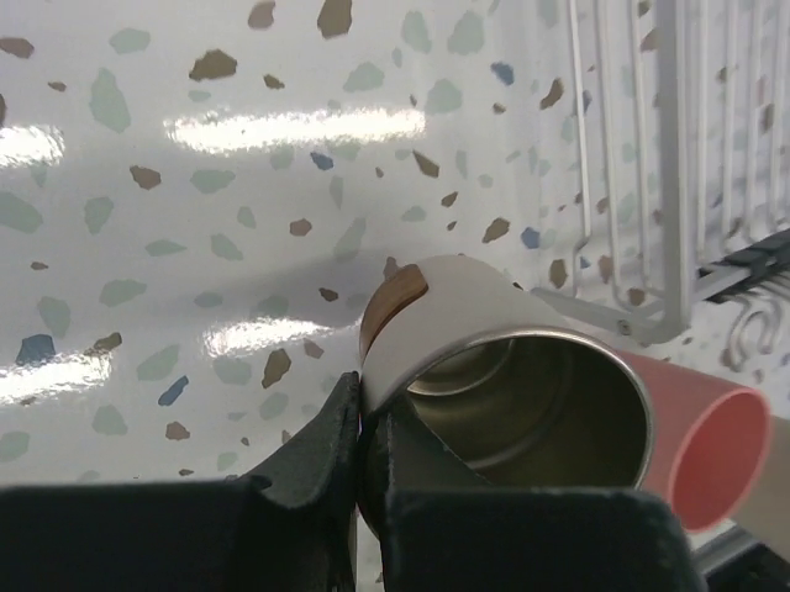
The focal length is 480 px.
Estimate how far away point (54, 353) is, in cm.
19.1
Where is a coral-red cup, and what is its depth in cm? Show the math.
Position in the image: (706, 453)
Endpoints: (693, 370), (717, 521)
Apparent span = √((717 - 693)² + (521 - 370)²) = 153 px
Actual span ≈ 8.0 cm
Distance = focal length × actual span / apparent span = 480 × 8.0 / 153 = 25.1 cm
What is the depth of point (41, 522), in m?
0.03
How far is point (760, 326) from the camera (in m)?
0.41
